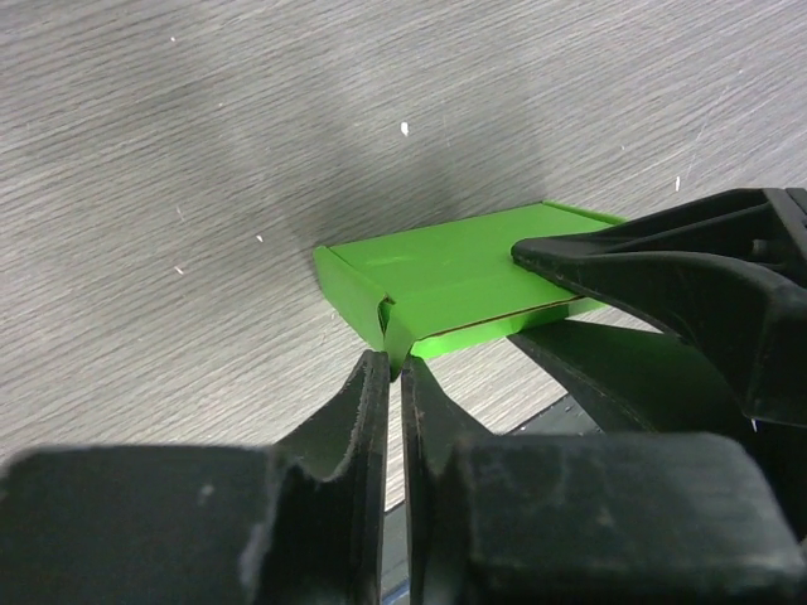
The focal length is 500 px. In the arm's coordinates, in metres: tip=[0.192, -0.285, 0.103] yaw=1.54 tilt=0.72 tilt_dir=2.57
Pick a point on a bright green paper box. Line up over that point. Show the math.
Bright green paper box: at (426, 293)
Spot straight below the gripper: (357, 333)
Gap right in the image ≈ 0.018 m
Gap up in the image ≈ 0.018 m
Image right, in the arm's axes = (cos(yaw), sin(yaw)) = (cos(1.54), sin(1.54)) = (0.031, 1.000)
Image up, in the arm's axes = (-sin(yaw), cos(yaw)) = (-1.000, 0.031)
Move = gap right · image right + gap up · image up = 0.018 · (0.031, 1.000) + 0.018 · (-1.000, 0.031) = (-0.017, 0.019) m
New position = tip + move = (0.192, -0.285) + (-0.017, 0.019) = (0.175, -0.266) m
Distance to move = √((-0.017)² + 0.019²) = 0.025 m
Already lined up (within 0.02 m)? 0.025 ≥ 0.02, so no
